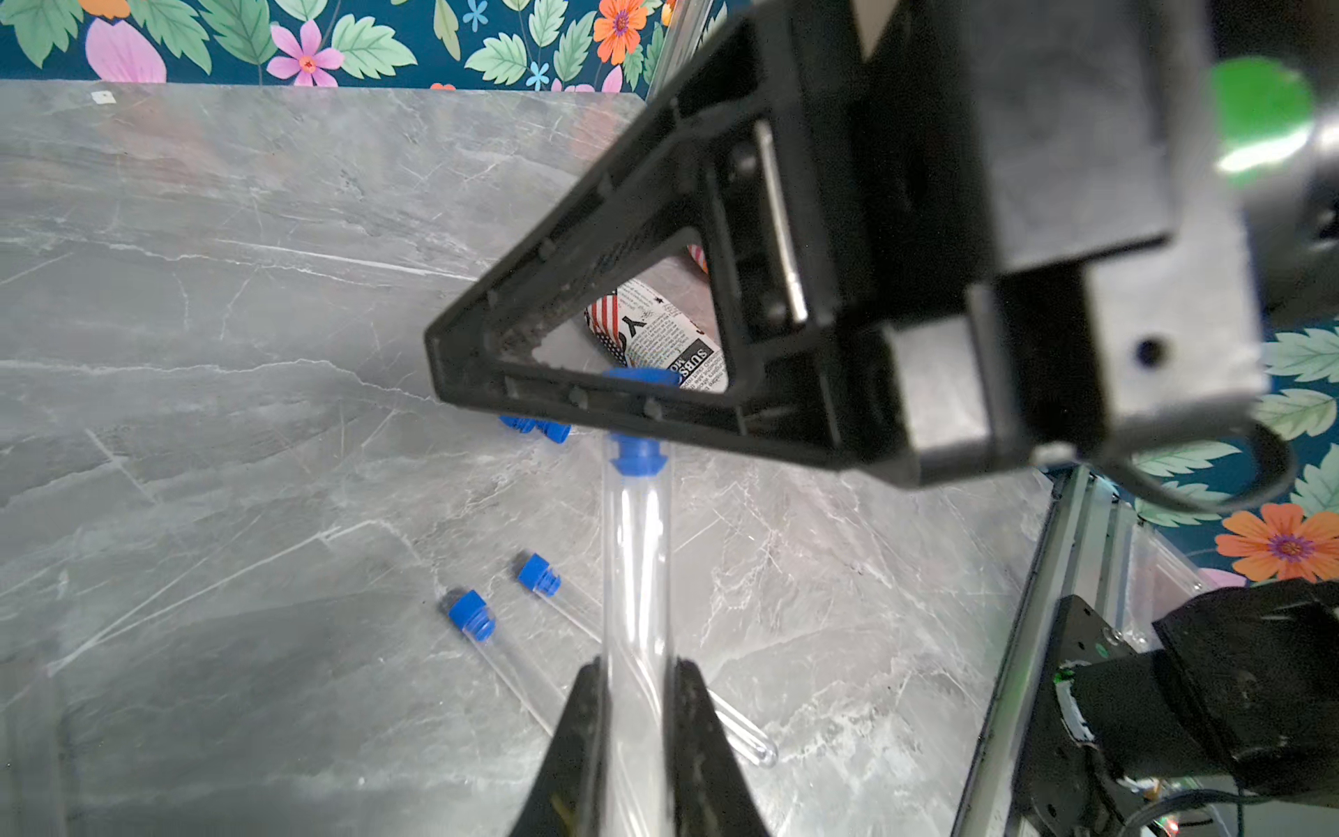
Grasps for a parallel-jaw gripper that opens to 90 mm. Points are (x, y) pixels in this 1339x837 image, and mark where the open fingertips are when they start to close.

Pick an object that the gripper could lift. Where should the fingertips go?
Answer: [[442, 654], [501, 593]]

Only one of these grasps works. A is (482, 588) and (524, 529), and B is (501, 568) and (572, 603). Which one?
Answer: B

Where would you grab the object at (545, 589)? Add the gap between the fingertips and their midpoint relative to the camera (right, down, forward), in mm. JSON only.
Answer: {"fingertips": [[519, 614], [557, 553]], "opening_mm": 36, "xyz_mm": [-58, 82, 252]}

